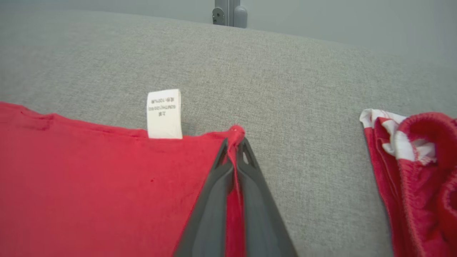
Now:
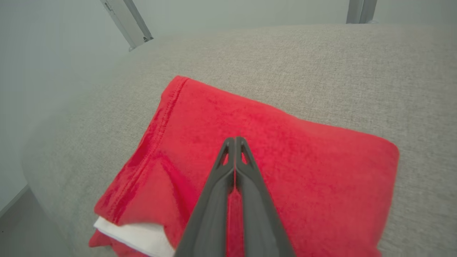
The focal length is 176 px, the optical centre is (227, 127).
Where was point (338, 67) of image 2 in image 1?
[87, 109]
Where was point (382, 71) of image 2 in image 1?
[131, 119]
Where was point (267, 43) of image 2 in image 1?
[45, 50]
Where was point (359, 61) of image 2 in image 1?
[117, 99]
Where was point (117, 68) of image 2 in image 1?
out of view
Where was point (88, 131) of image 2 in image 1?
out of view
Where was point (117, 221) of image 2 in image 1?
out of view
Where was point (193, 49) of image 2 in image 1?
out of view
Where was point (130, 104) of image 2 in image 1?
out of view
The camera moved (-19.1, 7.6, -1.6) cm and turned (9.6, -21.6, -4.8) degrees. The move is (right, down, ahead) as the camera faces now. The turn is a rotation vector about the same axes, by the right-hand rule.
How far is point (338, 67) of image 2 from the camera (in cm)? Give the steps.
In image 1: (87, 109)
Lens distortion: small
Corrected for the turn = (87, 109) rotated by (-9.6, 21.6, 4.8) degrees = (174, 132)
Disparity in x = 174 - 338 = -164 px
Pixels from centre = 174 - 227 = -53 px
Depth = (focal length × move right - pixels from centre × move ahead) / disparity = (176 × (-19.1) - (-53) × (-1.6)) / (-164) = (-3361.6 - 84.8) / (-164) = -3446.4 / (-164) = 21.0 cm
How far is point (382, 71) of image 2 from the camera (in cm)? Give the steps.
In image 1: (131, 119)
Lens distortion: too large to triangulate
Depth ≈ 18.5 cm
